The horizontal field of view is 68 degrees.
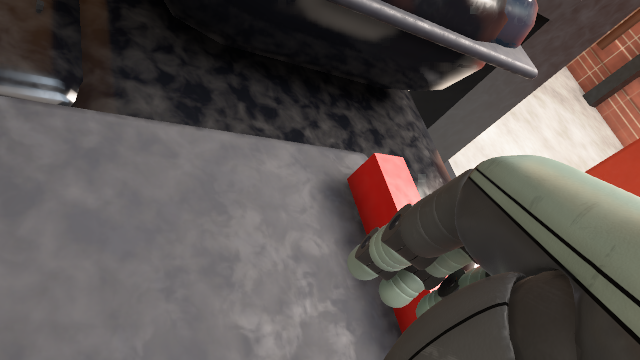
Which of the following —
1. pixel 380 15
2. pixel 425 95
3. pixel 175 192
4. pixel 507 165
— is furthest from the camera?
pixel 425 95

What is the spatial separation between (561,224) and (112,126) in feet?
1.799

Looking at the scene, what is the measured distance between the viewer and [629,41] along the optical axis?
16.065 feet

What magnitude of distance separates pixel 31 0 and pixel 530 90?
6.046ft

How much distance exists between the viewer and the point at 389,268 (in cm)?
21.2

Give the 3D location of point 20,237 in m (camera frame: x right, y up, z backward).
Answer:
(-0.271, -0.052, -0.433)

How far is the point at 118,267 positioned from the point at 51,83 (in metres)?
0.421

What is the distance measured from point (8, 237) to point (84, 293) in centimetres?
8.3

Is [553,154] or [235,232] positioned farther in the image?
[553,154]

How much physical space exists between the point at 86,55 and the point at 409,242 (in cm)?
79.7

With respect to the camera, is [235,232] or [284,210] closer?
[235,232]

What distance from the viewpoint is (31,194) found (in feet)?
1.509

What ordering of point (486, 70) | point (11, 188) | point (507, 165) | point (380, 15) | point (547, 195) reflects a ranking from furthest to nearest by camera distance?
point (486, 70) > point (380, 15) > point (11, 188) > point (507, 165) > point (547, 195)

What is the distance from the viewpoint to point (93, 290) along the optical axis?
17.41 inches

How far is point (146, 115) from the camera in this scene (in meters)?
0.788

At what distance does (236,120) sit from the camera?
0.900 meters

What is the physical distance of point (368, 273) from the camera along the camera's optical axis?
0.229 metres

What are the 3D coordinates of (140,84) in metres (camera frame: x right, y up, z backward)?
(-0.307, 0.163, -0.818)

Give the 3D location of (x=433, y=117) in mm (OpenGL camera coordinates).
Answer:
(485, 267, -2043)

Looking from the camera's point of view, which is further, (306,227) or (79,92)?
(79,92)

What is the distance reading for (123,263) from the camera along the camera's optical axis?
18.58 inches

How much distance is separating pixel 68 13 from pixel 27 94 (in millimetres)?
203

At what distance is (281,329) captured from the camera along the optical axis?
52.9 cm
